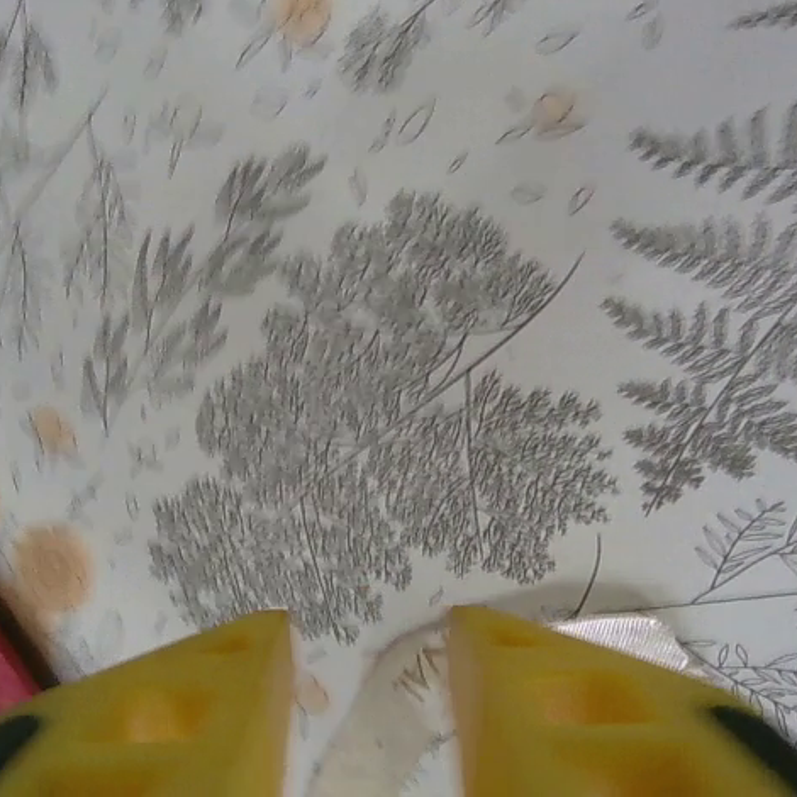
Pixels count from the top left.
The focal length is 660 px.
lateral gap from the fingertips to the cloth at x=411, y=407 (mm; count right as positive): 12
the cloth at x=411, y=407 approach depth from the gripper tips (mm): 90
